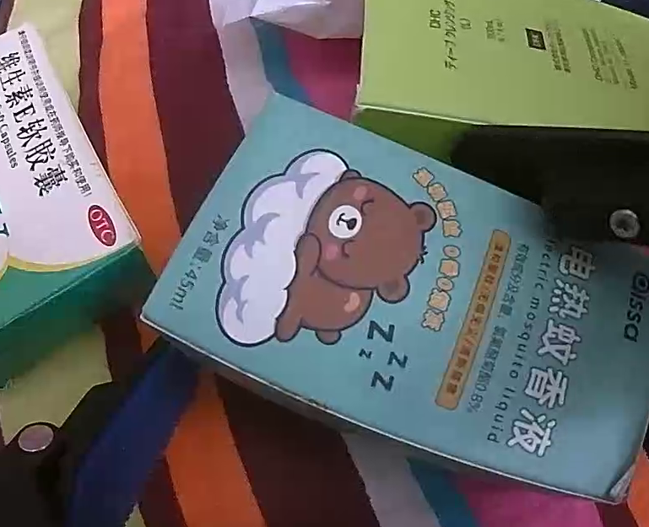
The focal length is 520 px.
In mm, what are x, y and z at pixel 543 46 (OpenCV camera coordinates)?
(48, -47, 99)

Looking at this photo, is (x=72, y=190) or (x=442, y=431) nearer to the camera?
(x=442, y=431)

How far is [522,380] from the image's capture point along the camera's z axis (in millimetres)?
80

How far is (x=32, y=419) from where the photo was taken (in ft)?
0.333

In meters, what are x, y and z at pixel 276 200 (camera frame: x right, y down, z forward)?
(-0.008, -0.011, 0.088)

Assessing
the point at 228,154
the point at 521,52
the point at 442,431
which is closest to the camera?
the point at 442,431

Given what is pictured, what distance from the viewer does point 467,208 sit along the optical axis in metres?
0.089

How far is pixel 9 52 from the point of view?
112 millimetres

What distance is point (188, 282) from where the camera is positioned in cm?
8.3

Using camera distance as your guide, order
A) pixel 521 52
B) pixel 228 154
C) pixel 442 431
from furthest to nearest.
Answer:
pixel 228 154
pixel 521 52
pixel 442 431

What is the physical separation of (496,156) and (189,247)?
0.188ft

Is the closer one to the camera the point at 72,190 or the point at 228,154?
the point at 72,190

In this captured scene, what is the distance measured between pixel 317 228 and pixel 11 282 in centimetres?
6.3

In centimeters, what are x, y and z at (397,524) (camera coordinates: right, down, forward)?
(1.4, 5.7, 10.2)

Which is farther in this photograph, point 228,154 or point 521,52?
point 228,154

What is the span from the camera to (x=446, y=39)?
0.323ft

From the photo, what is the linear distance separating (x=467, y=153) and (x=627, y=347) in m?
0.048

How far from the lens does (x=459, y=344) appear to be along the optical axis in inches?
3.20

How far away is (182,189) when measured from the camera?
0.425 ft

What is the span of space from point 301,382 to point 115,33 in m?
0.134

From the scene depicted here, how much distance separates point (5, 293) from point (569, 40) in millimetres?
133

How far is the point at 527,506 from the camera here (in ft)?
0.344

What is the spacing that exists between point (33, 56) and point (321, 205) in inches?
3.57
